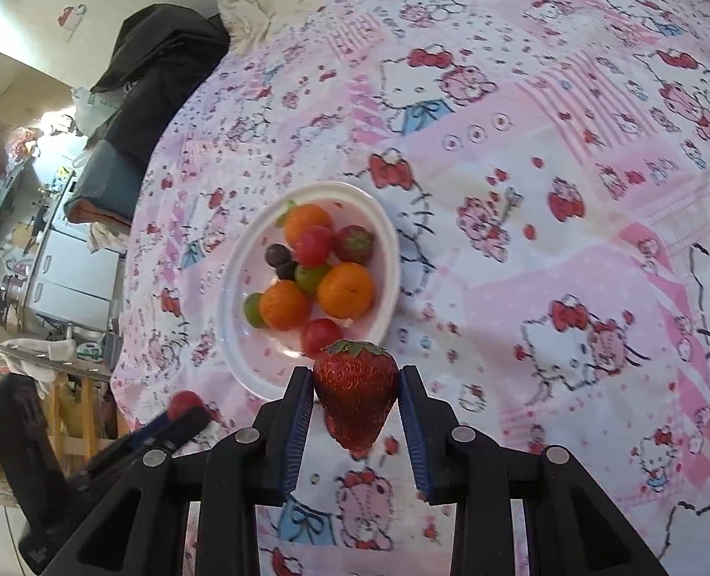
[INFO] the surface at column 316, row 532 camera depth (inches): 7
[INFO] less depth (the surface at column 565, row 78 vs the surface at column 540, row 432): surface at column 540, row 432
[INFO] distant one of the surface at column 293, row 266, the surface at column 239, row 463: surface at column 293, row 266
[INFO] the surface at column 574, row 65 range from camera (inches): 7
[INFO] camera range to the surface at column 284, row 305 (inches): 10
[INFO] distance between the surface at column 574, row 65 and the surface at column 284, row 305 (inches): 13
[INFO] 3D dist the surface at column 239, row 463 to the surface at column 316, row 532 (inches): 7
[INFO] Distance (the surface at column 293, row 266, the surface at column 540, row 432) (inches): 9
